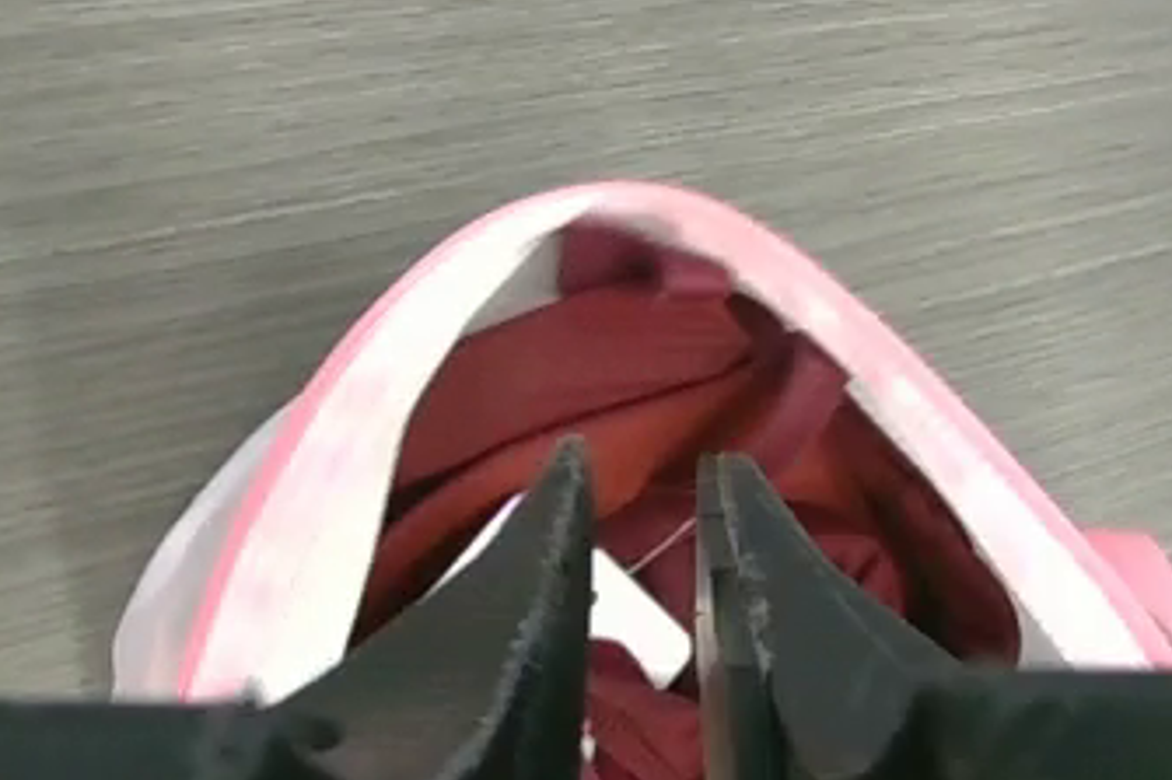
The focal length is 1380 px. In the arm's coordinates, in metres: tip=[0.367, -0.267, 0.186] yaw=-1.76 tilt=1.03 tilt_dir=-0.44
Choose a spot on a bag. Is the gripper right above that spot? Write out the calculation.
Bag: at (631, 316)
Spot straight below the gripper: (462, 462)
Gap right in the picture ≈ 0.025 m
Gap up in the picture ≈ 0.024 m
Picture right, in the arm's axes = (cos(yaw), sin(yaw)) = (cos(-1.76), sin(-1.76)) = (-0.188, -0.982)
Picture up, in the arm's axes = (-sin(yaw), cos(yaw)) = (0.982, -0.188)
Move = gap right × picture right + gap up × picture up = 0.025 × (-0.188, -0.982) + 0.024 × (0.982, -0.188) = (0.019, -0.029) m
Target = tip + move = (0.367, -0.267) + (0.019, -0.029) = (0.386, -0.296) m
Length of the move = √(0.019² + (-0.029)²) = 0.035 m
Lined up (within 0.02 m)? 0.035 ≥ 0.02, so no
